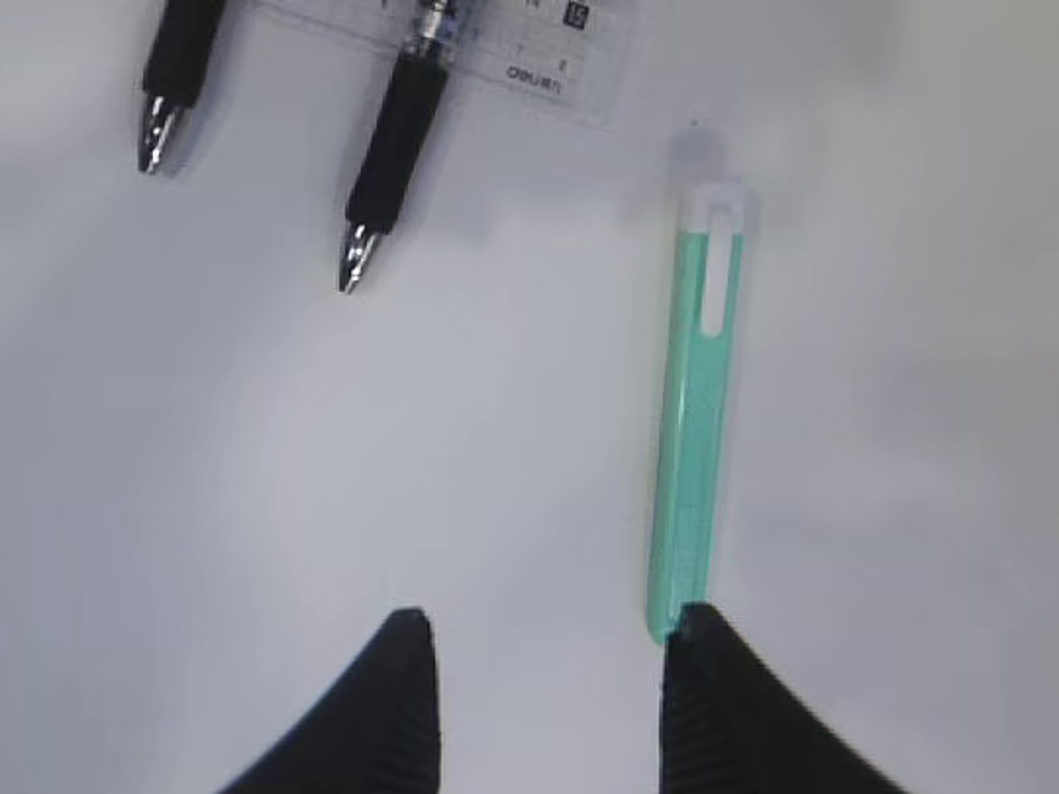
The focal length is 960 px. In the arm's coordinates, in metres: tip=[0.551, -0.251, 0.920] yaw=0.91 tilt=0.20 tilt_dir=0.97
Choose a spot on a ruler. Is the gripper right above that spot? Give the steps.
Ruler: pixel (550, 49)
Where the gripper would land: (432, 330)
Offset right in the image: about 0.030 m
Offset up in the image: about 0.064 m
Image right, in the arm's axes = (cos(yaw), sin(yaw)) = (cos(0.91), sin(0.91)) = (0.614, 0.790)
Image up, in the arm's axes = (-sin(yaw), cos(yaw)) = (-0.790, 0.614)
Move = offset right * image right + offset up * image up = 0.030 * (0.614, 0.790) + 0.064 * (-0.790, 0.614) = (-0.032, 0.063) m
Target = tip + move = (0.551, -0.251) + (-0.032, 0.063) = (0.519, -0.188) m
Length of the move = sqrt((-0.032)^2 + 0.063^2) = 0.071 m
Lined up (within 0.02 m)? 0.071 >= 0.02, so no
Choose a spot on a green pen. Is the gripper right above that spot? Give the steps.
Green pen: pixel (712, 226)
Where the gripper would land: (432, 330)
Offset right in the image: about 0.068 m
Offset up in the image: about 0.025 m
Image right, in the arm's axes = (cos(yaw), sin(yaw)) = (cos(0.91), sin(0.91)) = (0.614, 0.790)
Image up, in the arm's axes = (-sin(yaw), cos(yaw)) = (-0.790, 0.614)
Move = offset right * image right + offset up * image up = 0.068 * (0.614, 0.790) + 0.025 * (-0.790, 0.614) = (0.022, 0.069) m
Target = tip + move = (0.551, -0.251) + (0.022, 0.069) = (0.573, -0.182) m
Length of the move = sqrt(0.022^2 + 0.069^2) = 0.072 m
Lined up (within 0.02 m)? 0.072 >= 0.02, so no
